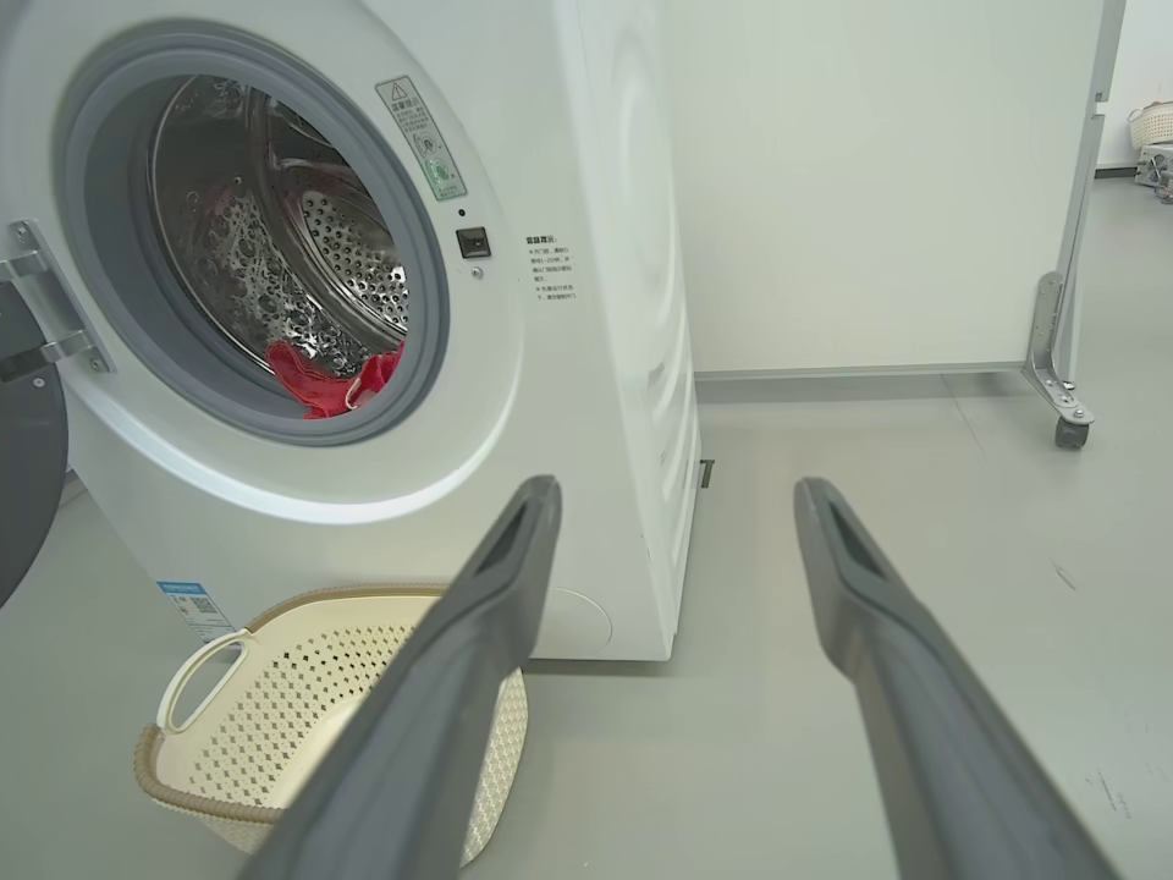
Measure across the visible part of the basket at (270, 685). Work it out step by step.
True size ~ 23.1 cm
Edges: (181, 810), (340, 589)
Apparent size = sqrt((340 - 181)**2 + (810 - 589)**2) = 272 px
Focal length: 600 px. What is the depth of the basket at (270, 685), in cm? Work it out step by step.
Distance = focal length * true size / apparent size = 600 * 23.1 / 272 = 51.0 cm
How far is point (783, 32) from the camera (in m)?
0.80
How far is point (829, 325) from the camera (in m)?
1.03
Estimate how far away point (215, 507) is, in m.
0.59
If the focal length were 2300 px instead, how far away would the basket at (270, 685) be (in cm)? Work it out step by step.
Distance = focal length * true size / apparent size = 2300 * 23.1 / 272 = 195.3 cm
